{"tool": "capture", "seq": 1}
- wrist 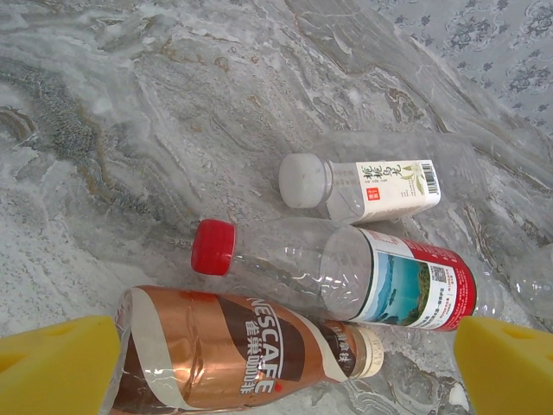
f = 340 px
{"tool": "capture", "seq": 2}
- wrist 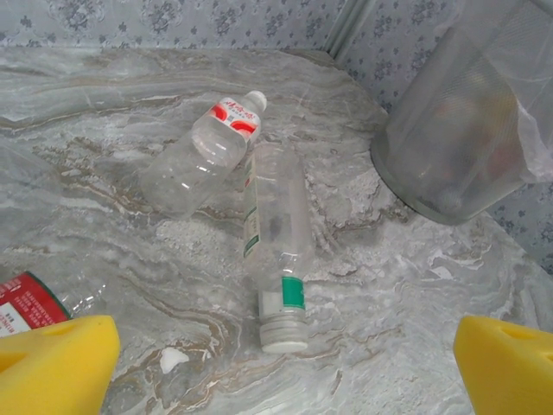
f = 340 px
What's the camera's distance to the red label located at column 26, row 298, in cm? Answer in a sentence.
The red label located at column 26, row 298 lies at roughly 19.8 centimetres from the camera.
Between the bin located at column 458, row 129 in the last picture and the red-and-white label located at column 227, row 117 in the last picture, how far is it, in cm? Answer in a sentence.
The direct distance between the red-and-white label located at column 227, row 117 in the last picture and the bin located at column 458, row 129 in the last picture works out to 29.8 centimetres.
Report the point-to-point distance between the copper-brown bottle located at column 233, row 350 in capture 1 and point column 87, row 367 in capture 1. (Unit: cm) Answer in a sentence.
As the crow flies, the copper-brown bottle located at column 233, row 350 in capture 1 to point column 87, row 367 in capture 1 is 8.4 centimetres.
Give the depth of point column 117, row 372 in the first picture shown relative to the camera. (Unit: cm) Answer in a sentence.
From where the picture was taken, point column 117, row 372 in the first picture shown is about 13.6 centimetres away.
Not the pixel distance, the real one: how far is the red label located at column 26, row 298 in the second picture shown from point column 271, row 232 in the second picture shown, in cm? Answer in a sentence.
The segment joining the red label located at column 26, row 298 in the second picture shown and point column 271, row 232 in the second picture shown has a length of 18.2 centimetres.
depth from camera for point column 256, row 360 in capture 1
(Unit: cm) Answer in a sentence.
The distance from the camera to point column 256, row 360 in capture 1 is 16.1 centimetres.
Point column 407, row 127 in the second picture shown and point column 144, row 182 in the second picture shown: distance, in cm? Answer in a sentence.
The 3D distance between point column 407, row 127 in the second picture shown and point column 144, row 182 in the second picture shown comes to 37.4 centimetres.
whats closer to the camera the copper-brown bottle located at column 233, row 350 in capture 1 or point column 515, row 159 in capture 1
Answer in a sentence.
Out of the copper-brown bottle located at column 233, row 350 in capture 1 and point column 515, row 159 in capture 1, closest to the camera is the copper-brown bottle located at column 233, row 350 in capture 1.
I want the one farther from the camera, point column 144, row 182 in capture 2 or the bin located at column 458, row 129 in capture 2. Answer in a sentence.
In terms of distance to the camera, between point column 144, row 182 in capture 2 and the bin located at column 458, row 129 in capture 2 the larger belongs to the bin located at column 458, row 129 in capture 2.
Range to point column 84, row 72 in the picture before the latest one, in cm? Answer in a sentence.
From where the picture was taken, point column 84, row 72 in the picture before the latest one is about 23.8 centimetres away.
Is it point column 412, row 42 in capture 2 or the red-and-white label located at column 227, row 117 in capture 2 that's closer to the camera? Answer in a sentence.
Point column 412, row 42 in capture 2 and the red-and-white label located at column 227, row 117 in capture 2 differ in depth, and the closer of them is the red-and-white label located at column 227, row 117 in capture 2.
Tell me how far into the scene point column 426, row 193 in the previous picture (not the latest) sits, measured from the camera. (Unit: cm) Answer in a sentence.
Point column 426, row 193 in the previous picture (not the latest) appears at a camera distance of 27.0 centimetres.
